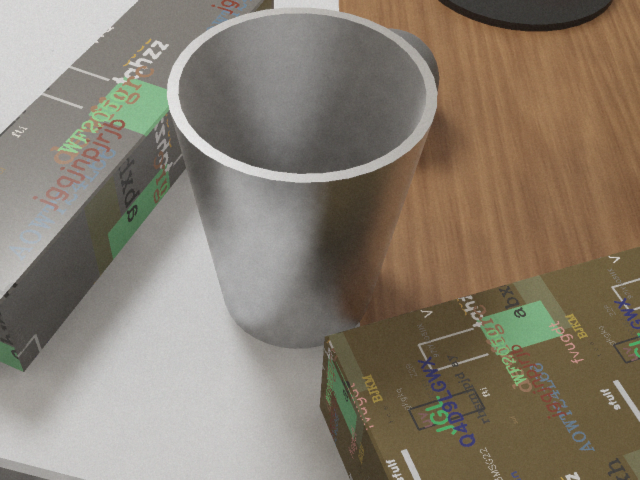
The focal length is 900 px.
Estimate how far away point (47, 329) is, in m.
0.29
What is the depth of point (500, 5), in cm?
42.1
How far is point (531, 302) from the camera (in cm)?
26.1
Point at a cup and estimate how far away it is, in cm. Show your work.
Pixel: (300, 122)
Edge pixels: (277, 8), (364, 313)
Apparent size = sqrt((364 - 277)**2 + (313 - 8)**2) = 317 px
Real size ~ 10.2 cm
Depth = focal length * real size / apparent size = 900 * 10.2 / 317 = 29.0 cm
